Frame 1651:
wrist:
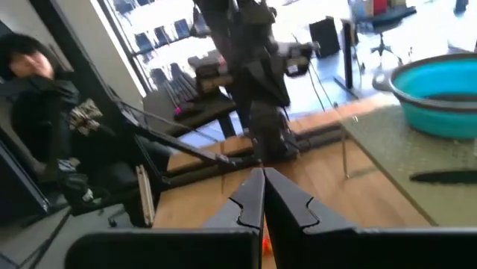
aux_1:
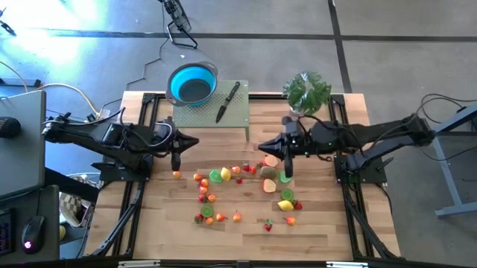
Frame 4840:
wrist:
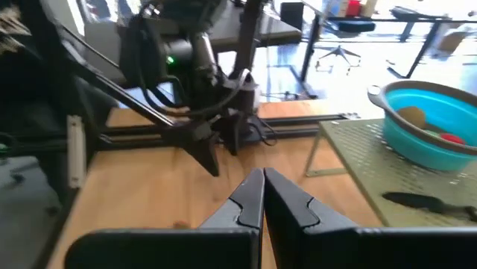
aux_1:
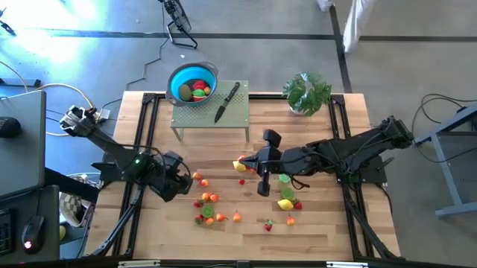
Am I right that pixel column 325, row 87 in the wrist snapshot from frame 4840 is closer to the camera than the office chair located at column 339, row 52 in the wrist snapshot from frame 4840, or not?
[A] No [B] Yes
[B] Yes
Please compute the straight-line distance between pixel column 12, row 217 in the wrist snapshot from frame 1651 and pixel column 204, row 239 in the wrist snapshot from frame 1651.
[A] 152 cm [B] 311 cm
[B] 311 cm
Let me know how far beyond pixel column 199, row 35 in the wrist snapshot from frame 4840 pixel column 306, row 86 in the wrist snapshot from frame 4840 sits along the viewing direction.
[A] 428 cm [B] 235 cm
[B] 235 cm
